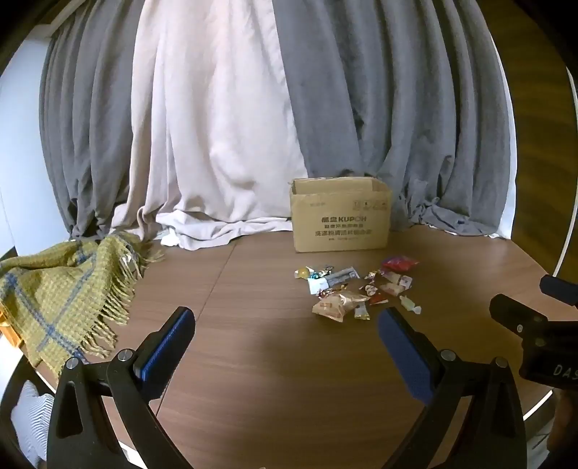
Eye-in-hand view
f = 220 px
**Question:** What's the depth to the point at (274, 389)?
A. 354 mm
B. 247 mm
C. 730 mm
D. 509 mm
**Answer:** B

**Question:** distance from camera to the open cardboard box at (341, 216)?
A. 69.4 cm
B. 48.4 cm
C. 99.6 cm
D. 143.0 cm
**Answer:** B

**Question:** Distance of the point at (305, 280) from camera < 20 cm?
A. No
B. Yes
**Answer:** A

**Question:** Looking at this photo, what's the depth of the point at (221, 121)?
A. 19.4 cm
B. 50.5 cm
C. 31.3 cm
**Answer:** B

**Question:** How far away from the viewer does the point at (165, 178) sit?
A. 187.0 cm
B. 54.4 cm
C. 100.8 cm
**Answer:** B

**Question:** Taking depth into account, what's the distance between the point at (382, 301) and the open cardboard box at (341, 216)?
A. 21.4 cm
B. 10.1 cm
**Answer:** A

